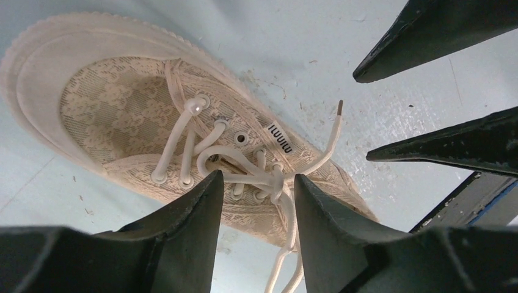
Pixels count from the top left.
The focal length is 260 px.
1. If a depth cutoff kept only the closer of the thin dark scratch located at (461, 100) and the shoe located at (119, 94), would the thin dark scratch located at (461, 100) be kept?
no
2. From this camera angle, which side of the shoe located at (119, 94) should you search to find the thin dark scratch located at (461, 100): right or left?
right
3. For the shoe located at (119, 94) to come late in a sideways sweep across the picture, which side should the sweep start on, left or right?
right
